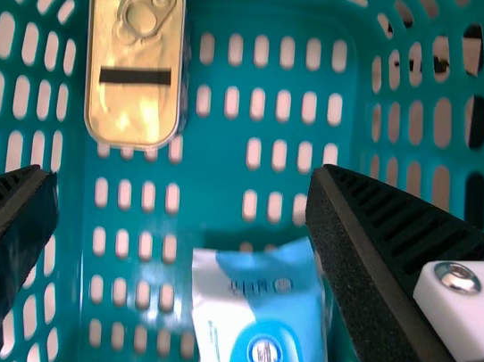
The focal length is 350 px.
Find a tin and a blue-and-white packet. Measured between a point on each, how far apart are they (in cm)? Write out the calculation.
Tin: at (136, 60), depth ≈ 20.2 cm
Blue-and-white packet: at (260, 305), depth ≈ 20.6 cm
Difference in the image plane ≈ 16.2 cm
Depth difference = 20.6 - 20.2 = 0.4 cm
Straight-line distance = sqrt(difference in the image plane^2 + depth difference^2) = sqrt(16.2^2 + 0.4^2) = 16.2 cm
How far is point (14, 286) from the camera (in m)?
0.088
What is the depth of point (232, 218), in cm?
25.2
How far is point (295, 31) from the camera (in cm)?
24.3
